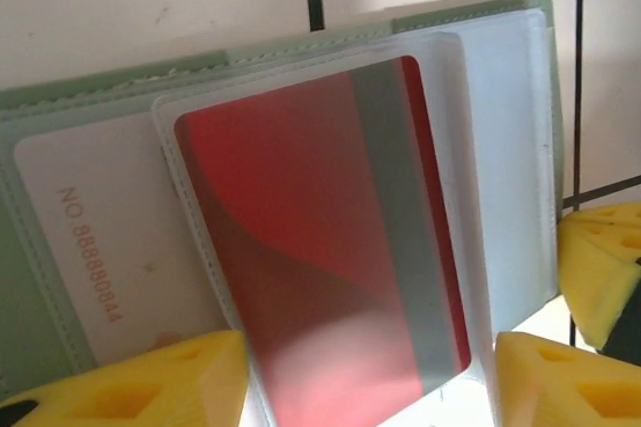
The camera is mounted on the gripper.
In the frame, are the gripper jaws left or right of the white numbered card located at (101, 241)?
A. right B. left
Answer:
A.
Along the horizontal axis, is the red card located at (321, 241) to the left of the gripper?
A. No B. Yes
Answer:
B.
